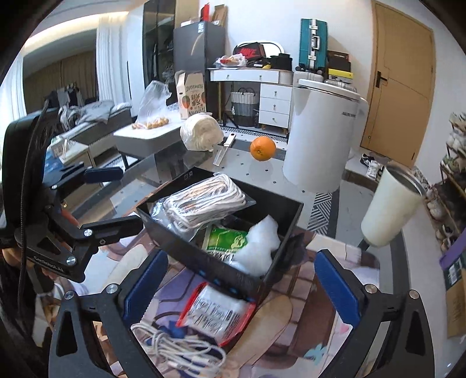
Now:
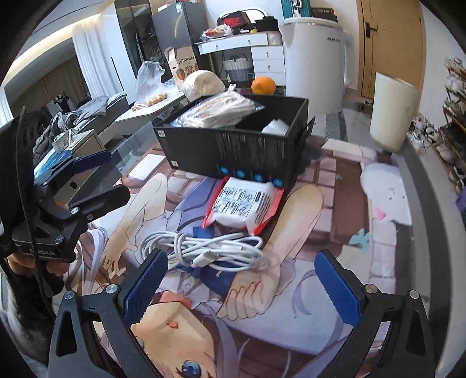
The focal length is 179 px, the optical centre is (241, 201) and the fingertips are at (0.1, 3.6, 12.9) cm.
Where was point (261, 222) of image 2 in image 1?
[228, 337]
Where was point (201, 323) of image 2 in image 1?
out of view
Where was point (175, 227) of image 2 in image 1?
[153, 315]
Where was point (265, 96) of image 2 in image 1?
[258, 189]
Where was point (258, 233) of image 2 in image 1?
[224, 344]
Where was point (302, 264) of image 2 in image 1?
[258, 370]
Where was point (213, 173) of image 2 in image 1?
[192, 268]
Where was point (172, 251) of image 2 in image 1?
[149, 339]
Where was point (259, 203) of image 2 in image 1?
[229, 322]
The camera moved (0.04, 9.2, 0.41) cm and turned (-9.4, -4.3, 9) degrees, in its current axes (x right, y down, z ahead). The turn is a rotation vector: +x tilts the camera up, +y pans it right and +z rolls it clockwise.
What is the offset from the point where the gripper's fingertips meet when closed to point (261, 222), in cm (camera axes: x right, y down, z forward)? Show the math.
In image 1: (228, 337)
Lens distortion: too large to triangulate
Estimated depth ≈ 15.7 cm
Right of the camera = (x - centre x) × depth / focal length = (261 - 241) × 15.7 / 179 = 1.8 cm
Down from the camera = (y - centre y) × depth / focal length = (222 - 201) × 15.7 / 179 = 1.8 cm
Offset = (right, down, depth) - fingertips = (1.8, 1.8, 15.7) - (0.1, 3.6, 12.9) = (1.7, -1.8, 2.8) cm
Would the fingertips close on that exact spot? no
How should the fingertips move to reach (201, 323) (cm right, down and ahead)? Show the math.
In image 1: out of view, so can't triangulate
Estimated depth ≈ 11.8 cm
Right of the camera ≈ -3.3 cm
Down from the camera ≈ 9.9 cm
Offset = (right, down, depth) - fingertips = (-3.3, 9.9, 11.8) - (0.1, 3.6, 12.9) = (-3.4, 6.3, -1.1) cm
Would the fingertips close on that exact spot? no
